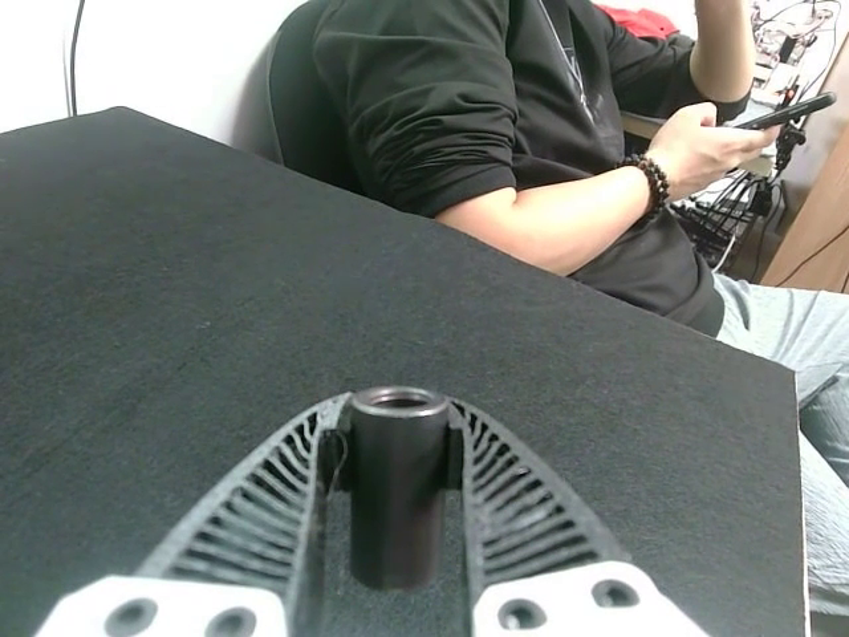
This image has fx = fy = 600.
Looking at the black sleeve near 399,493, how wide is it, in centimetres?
Approximately 2.1 centimetres.
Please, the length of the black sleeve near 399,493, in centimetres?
Approximately 4.2 centimetres.
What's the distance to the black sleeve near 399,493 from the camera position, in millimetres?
Approximately 121 millimetres.
